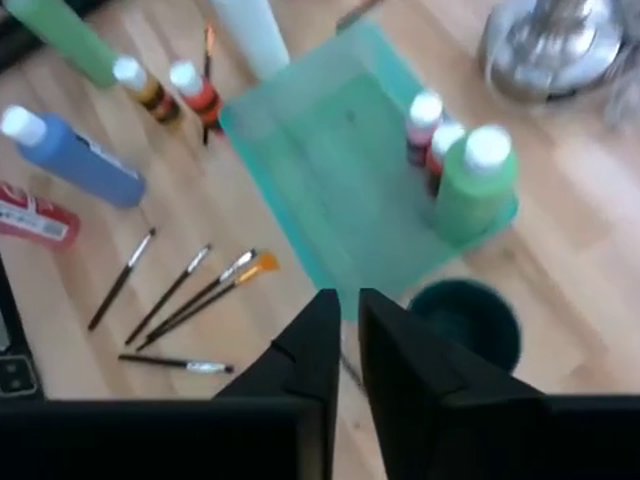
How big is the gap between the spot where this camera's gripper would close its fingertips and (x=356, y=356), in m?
0.321

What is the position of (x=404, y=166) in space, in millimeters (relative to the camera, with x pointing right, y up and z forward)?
(89, 78, 457)

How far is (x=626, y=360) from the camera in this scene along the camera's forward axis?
0.373m

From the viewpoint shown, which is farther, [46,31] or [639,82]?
[46,31]

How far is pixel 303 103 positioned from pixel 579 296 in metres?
0.345

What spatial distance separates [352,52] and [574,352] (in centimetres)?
36.5

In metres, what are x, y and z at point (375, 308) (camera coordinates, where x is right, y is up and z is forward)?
(0.011, -0.014, 0.090)

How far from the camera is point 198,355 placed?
0.444 metres

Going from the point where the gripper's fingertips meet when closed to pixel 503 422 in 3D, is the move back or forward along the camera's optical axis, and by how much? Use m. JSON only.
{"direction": "back", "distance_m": 0.068}

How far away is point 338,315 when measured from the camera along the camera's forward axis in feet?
0.292

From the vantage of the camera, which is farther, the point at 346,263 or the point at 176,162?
the point at 176,162

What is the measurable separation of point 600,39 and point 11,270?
69.3 centimetres

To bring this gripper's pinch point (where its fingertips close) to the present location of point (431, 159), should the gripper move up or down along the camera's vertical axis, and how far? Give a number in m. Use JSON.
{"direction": "up", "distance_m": 0.087}

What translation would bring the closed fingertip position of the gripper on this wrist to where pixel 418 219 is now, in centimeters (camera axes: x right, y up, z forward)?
(9.0, 3.9, 33.0)

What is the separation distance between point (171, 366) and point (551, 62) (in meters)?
0.484

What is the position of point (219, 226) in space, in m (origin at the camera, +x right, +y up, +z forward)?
(-0.112, 0.016, 0.478)

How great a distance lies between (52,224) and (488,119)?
0.486 meters

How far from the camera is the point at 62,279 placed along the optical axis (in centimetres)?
49.7

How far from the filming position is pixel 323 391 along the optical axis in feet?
0.199

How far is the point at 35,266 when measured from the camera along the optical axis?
0.509 meters

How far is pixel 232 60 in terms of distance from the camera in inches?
21.03

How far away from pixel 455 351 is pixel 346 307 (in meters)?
0.363

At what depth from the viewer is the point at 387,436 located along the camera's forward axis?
0.080 metres

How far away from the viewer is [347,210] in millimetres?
456
